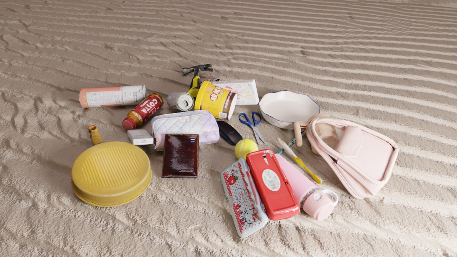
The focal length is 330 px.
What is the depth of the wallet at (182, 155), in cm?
88.6
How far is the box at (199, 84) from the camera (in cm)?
123.8
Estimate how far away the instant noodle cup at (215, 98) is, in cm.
108.6
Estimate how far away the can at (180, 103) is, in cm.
107.7
